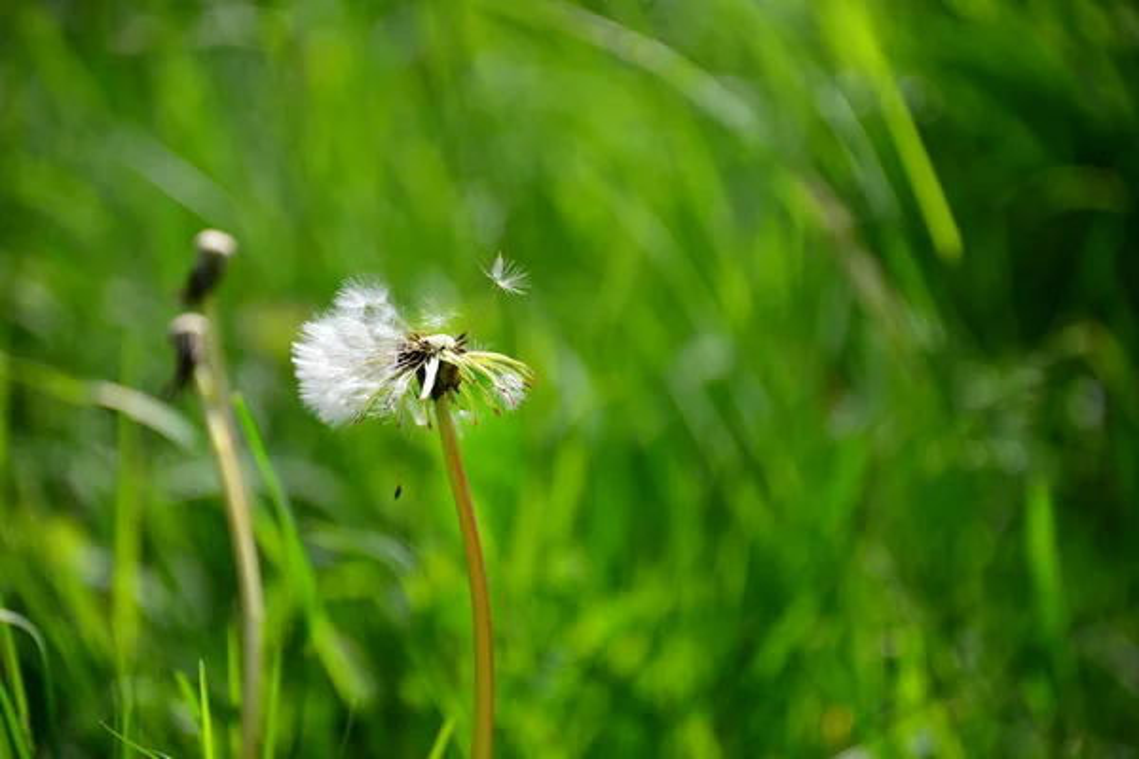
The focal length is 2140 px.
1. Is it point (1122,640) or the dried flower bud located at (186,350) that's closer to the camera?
The dried flower bud located at (186,350)
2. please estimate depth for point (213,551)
48cm
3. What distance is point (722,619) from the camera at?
42cm
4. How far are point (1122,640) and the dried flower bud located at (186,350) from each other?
22cm
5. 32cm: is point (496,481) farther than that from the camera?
Yep
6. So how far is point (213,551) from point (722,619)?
12cm
